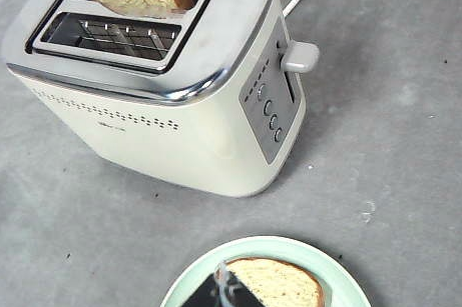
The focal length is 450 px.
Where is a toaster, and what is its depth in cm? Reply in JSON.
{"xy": [186, 98], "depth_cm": 33.0}
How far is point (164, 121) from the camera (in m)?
0.361
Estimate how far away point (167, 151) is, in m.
0.417
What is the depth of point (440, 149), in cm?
43.7
